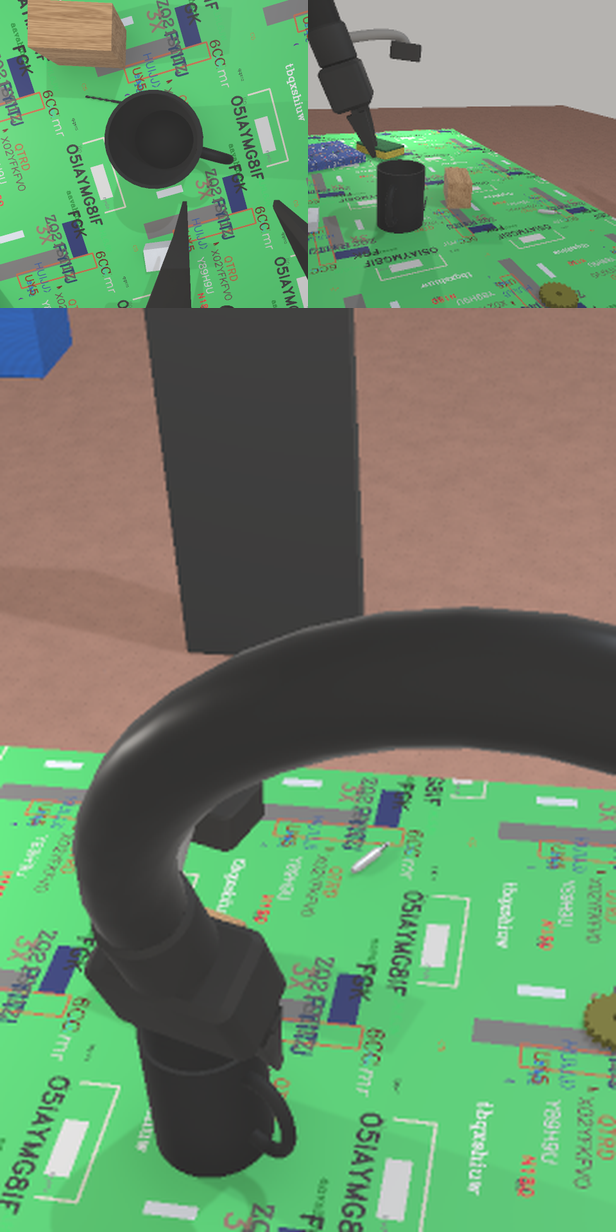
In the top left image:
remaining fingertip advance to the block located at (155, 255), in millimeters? About 80 millimeters.
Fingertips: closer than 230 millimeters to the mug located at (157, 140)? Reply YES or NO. YES.
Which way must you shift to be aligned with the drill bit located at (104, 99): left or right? Left.
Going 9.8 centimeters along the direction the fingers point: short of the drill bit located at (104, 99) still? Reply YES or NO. YES.
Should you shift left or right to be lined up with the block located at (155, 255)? Left.
